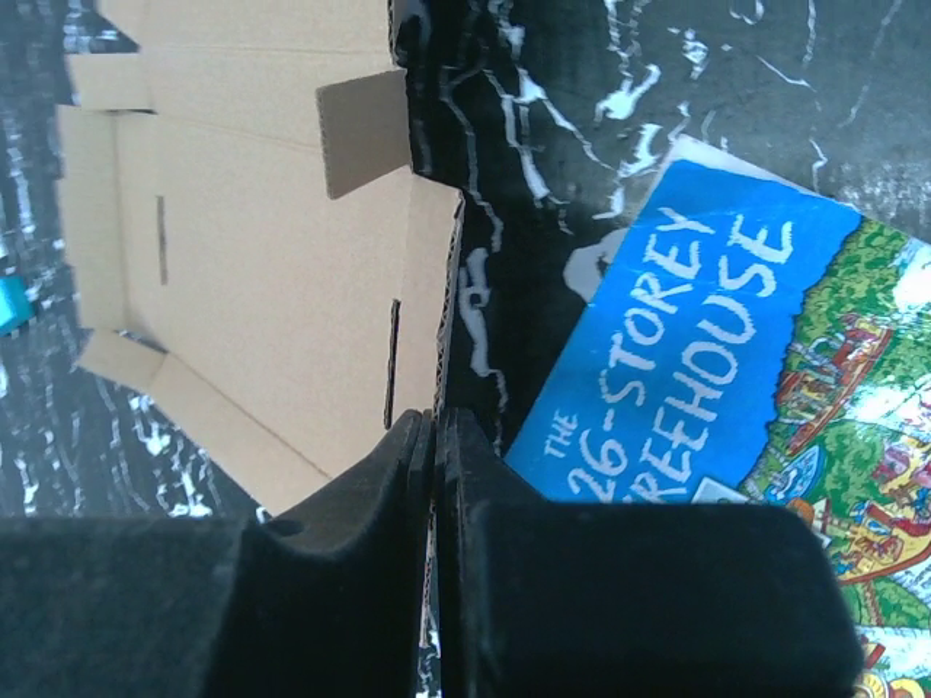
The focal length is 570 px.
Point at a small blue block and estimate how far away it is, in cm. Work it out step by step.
Location: (18, 311)
Opposite edges: (17, 277), (17, 327)
Span in the image = 327 - 277 = 50 px
Real span: about 3.7 cm
Depth = focal length * real span / span in the image = 570 * 3.7 / 50 = 42.2 cm
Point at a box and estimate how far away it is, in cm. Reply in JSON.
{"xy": [288, 298], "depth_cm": 23.3}
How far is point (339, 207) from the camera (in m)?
0.203
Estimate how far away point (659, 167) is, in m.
0.193
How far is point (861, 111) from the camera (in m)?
0.163
